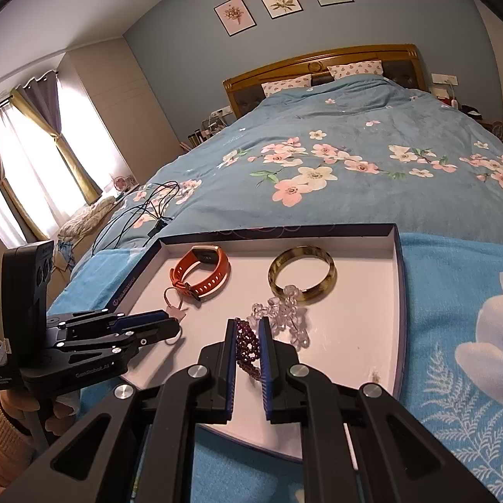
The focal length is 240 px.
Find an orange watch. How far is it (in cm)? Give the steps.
Location: (202, 254)
Edge pixels: (179, 293), (222, 249)
Span in the image = √((222 - 179)² + (293 - 249)²) = 62 px
Actual span ≈ 6.5 cm
Depth = focal length · actual span / span in the image = 240 · 6.5 / 62 = 25.2 cm
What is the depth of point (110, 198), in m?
2.025
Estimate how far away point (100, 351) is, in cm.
13.9
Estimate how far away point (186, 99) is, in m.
2.114
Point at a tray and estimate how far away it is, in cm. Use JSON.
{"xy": [357, 327], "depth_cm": 15.8}
